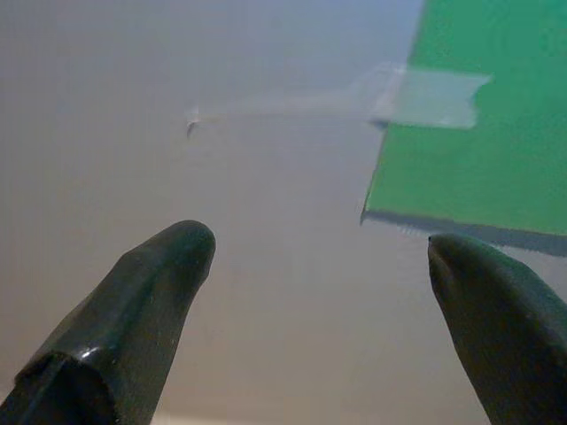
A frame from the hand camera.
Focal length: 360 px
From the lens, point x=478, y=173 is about 35.2 cm away.
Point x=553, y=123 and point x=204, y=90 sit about 31.4 cm from each other.
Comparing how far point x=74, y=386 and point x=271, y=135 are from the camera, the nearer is point x=74, y=386.
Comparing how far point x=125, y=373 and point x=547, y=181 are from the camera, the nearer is point x=125, y=373.
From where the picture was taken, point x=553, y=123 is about 32.1 cm away.
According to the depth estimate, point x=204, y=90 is 32.3 cm from the camera.
